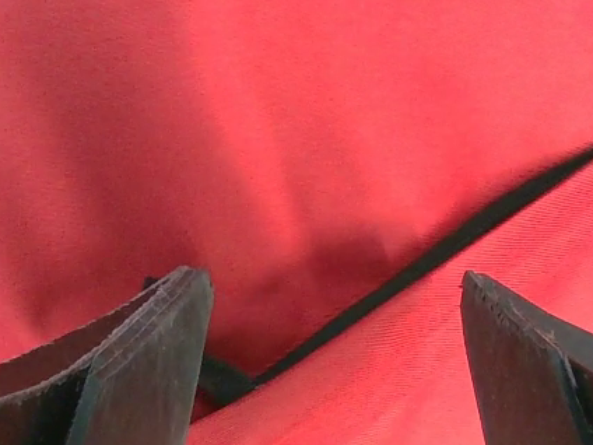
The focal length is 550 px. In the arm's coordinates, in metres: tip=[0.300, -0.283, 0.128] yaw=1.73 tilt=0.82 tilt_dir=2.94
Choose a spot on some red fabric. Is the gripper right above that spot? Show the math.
Red fabric: pixel (266, 83)
Spot straight below the gripper: (318, 272)
Error right in the picture ≈ -0.016 m
Error up in the picture ≈ 0.053 m
Picture right, in the arm's axes = (cos(yaw), sin(yaw)) = (cos(1.73), sin(1.73)) = (-0.159, 0.987)
Picture up, in the arm's axes = (-sin(yaw), cos(yaw)) = (-0.987, -0.159)
Move = error right × picture right + error up × picture up = -0.016 × (-0.159, 0.987) + 0.053 × (-0.987, -0.159) = (-0.050, -0.024) m
Goal = tip + move = (0.300, -0.283) + (-0.050, -0.024) = (0.250, -0.307) m
Distance to move = √((-0.050)² + (-0.024)²) = 0.055 m
Lined up (within 0.02 m)? 0.055 ≥ 0.02, so no
